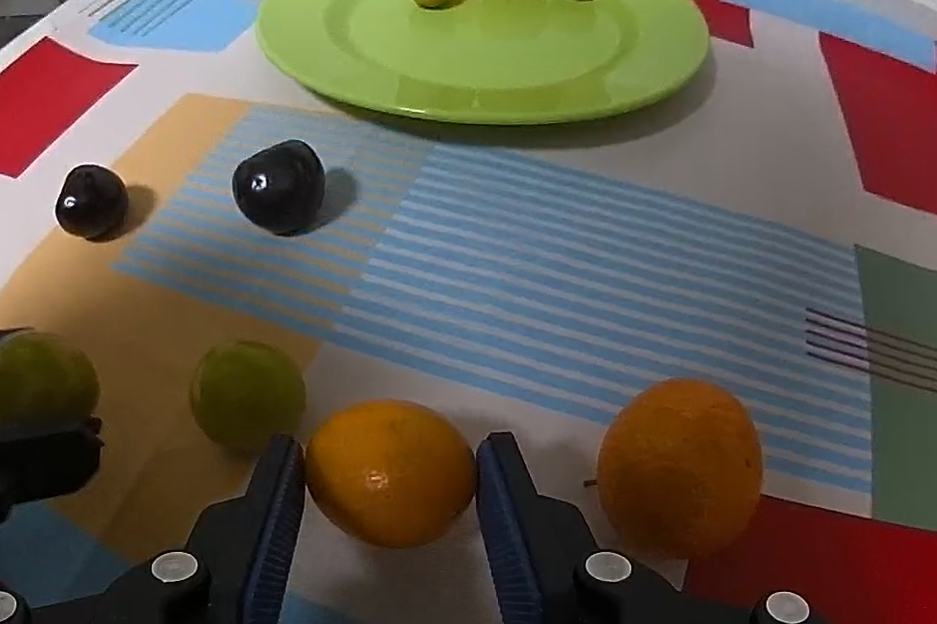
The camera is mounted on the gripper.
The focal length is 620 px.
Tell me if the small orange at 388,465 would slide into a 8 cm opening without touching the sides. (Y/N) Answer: Y
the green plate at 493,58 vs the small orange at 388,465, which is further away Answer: the green plate
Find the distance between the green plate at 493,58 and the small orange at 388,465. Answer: 20.8 cm
